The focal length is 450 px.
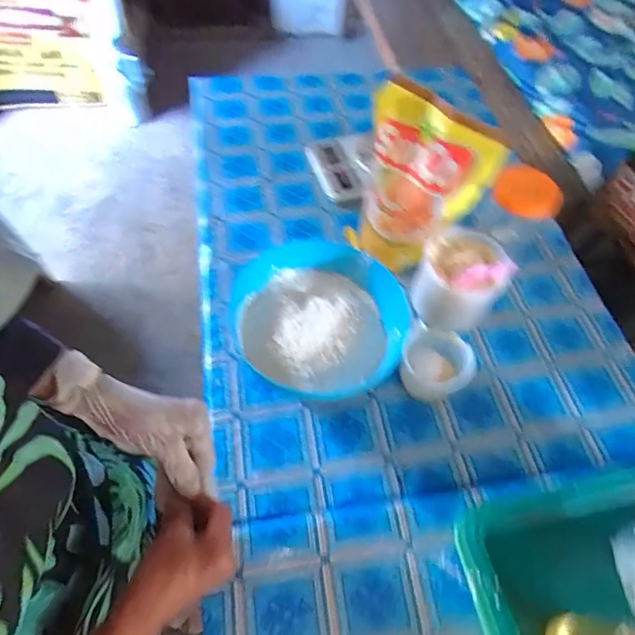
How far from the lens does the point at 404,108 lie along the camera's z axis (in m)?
0.667

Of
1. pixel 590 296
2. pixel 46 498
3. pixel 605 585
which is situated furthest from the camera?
pixel 590 296

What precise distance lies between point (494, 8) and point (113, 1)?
168.2 centimetres

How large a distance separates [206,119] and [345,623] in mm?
1013

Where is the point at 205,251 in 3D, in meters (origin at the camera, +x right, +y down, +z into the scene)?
(-0.203, -0.120, 0.808)

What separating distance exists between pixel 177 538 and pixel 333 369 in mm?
290

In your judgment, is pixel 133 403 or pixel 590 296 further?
pixel 590 296

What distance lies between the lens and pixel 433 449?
637mm

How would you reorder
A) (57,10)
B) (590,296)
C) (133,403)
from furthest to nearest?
1. (57,10)
2. (590,296)
3. (133,403)

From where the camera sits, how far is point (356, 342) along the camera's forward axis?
0.637 meters

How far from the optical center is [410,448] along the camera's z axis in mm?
640

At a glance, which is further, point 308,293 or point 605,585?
point 308,293

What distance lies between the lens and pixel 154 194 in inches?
76.68

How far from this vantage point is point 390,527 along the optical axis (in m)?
0.532

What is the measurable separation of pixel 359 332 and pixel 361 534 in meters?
0.263

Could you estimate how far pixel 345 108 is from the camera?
104.1cm

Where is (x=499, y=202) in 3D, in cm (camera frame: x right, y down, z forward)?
(28.5, -17.9, 69.9)

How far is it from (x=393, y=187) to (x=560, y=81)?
1294 mm

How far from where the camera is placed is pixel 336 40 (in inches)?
98.20

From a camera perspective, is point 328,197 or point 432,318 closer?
point 432,318

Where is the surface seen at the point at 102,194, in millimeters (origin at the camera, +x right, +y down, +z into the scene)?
(-936, -535, 1942)

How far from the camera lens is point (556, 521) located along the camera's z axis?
1.628 ft

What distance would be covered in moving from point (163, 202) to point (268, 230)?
1302 mm
